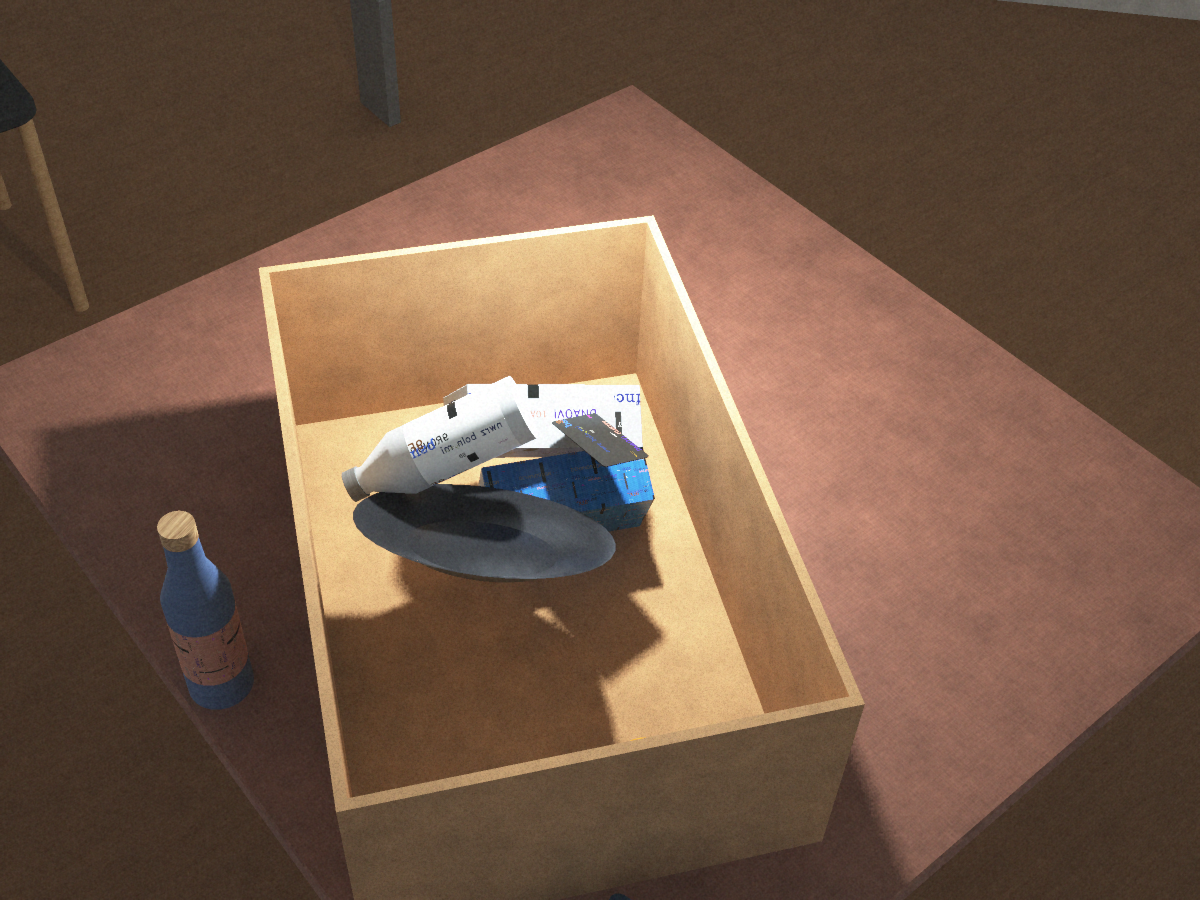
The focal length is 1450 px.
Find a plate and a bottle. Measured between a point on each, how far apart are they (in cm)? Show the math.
Plate: at (485, 533), depth ≈ 131.3 cm
Bottle: at (202, 618), depth ≈ 122.7 cm
Offset in the image plane ≈ 24.3 cm
Depth offset = 131.3 − 122.7 = 8.6 cm
Distance = √(offset in the image plane² + depth offset²) = √(24.3² + 8.6²) = 25.8 cm
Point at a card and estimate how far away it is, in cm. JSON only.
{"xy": [600, 439], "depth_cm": 135.5}
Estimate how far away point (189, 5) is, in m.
3.538
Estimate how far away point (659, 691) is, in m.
1.354
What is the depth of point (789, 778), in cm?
115.7
